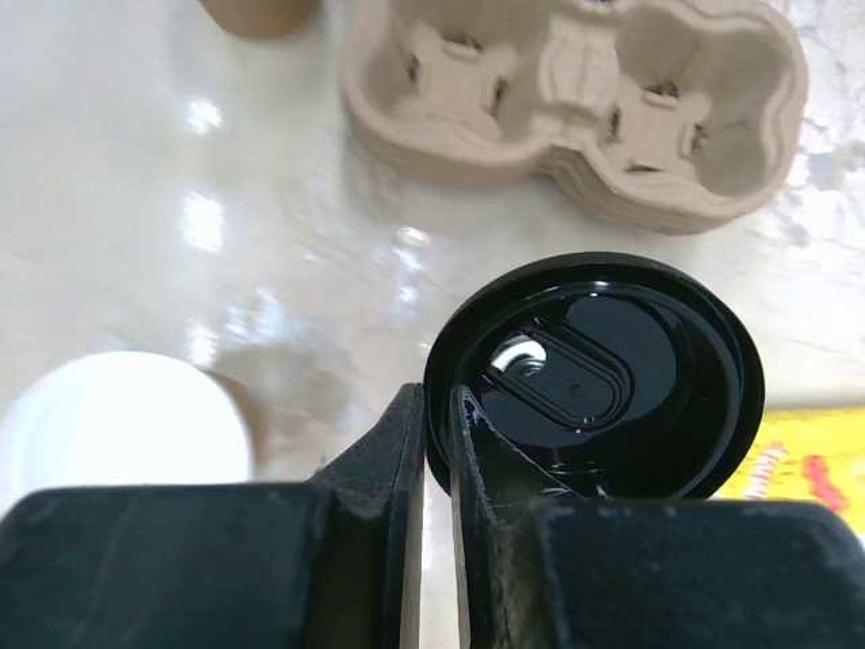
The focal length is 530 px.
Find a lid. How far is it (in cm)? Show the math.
Location: (602, 361)
Edges: (426, 371), (762, 379)
Apparent span = √((762 − 426)² + (379 − 371)²) = 336 px
Actual span ≈ 9.9 cm
Distance from the camera = focal length × actual span ÷ apparent span = 530 × 9.9 ÷ 336 = 15.6 cm
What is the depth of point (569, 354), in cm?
16.2
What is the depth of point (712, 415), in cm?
15.8
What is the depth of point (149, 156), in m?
0.292
